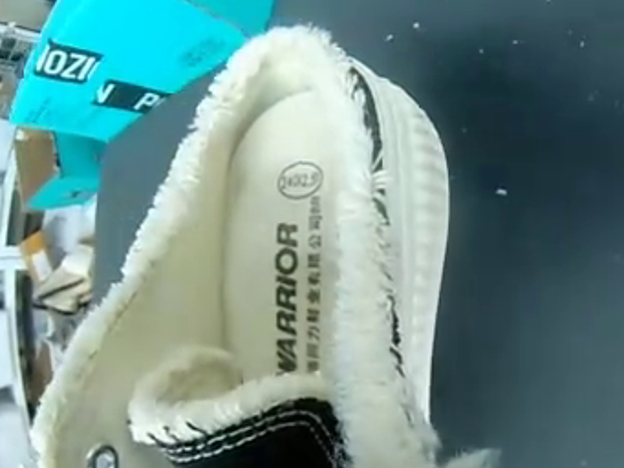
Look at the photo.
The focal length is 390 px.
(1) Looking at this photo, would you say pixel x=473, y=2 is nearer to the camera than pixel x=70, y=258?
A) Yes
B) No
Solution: A) Yes
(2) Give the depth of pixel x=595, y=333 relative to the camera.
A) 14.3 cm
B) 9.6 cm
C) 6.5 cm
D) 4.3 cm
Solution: A) 14.3 cm
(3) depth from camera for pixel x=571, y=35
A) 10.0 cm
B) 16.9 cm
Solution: B) 16.9 cm
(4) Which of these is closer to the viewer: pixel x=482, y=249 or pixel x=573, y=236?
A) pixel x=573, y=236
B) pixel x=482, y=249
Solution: A) pixel x=573, y=236
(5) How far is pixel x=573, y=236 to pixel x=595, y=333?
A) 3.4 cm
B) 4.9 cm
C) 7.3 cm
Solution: B) 4.9 cm
